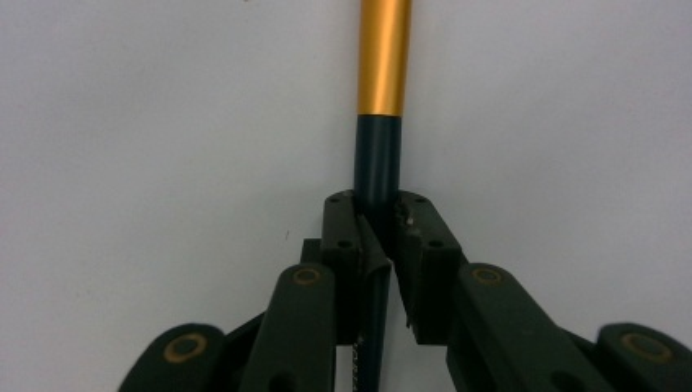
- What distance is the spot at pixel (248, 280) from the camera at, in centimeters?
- 11.5 cm
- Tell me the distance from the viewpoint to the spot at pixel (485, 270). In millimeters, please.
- 69 mm
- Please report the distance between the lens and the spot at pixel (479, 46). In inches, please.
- 4.2 in
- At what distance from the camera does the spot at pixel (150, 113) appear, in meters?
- 0.109 m
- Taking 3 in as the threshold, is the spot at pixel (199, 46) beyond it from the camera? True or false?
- True
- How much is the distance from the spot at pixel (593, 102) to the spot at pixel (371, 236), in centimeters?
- 8.5 cm
